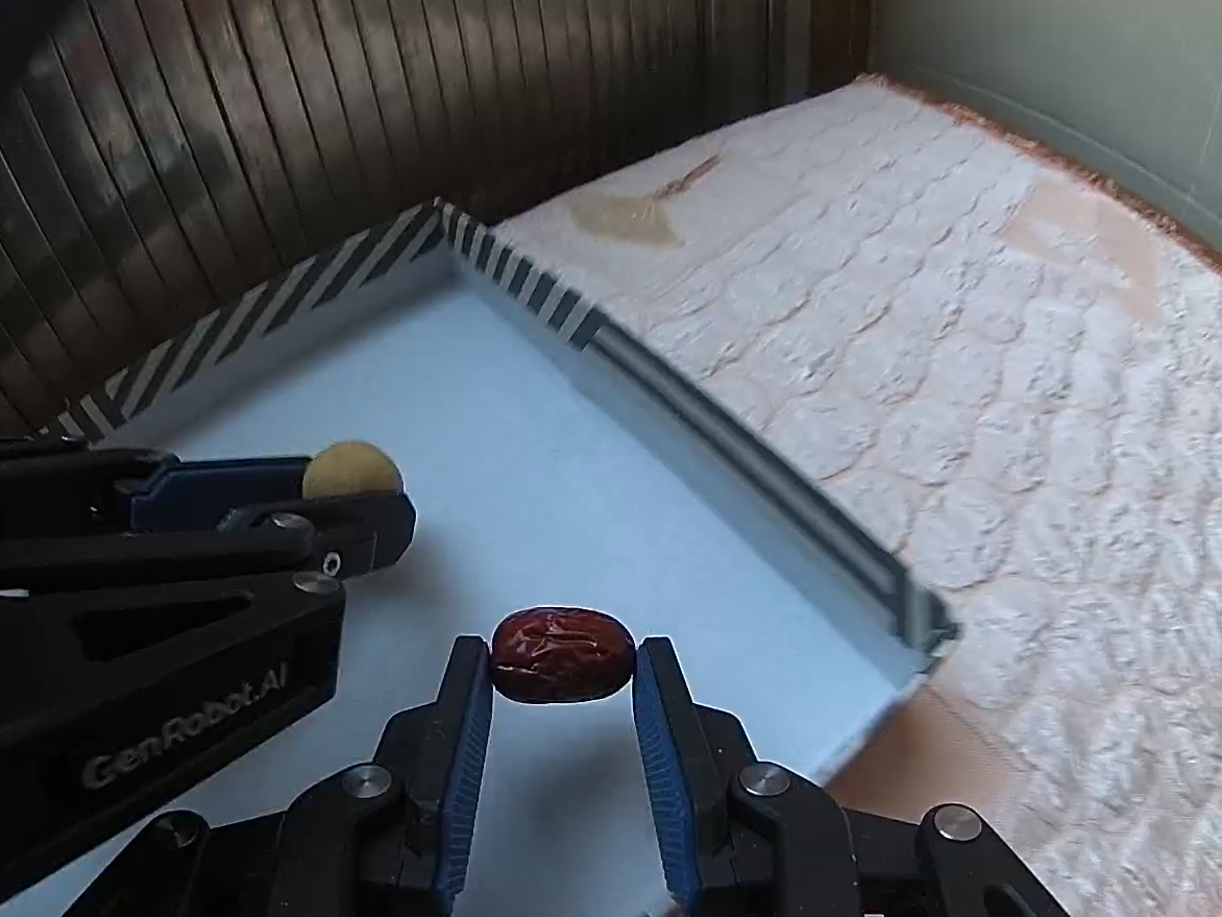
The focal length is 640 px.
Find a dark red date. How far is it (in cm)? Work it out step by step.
Position in the image: (547, 651)
Edge pixels: (491, 655), (634, 655)
Size in pixels = 634 - 491 = 143 px
Physical size ~ 2.6 cm
Depth = focal length * physical size / size in pixels = 640 * 2.6 / 143 = 11.6 cm
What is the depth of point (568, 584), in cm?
16.5
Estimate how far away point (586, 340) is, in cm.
18.8
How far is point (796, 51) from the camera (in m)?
0.489
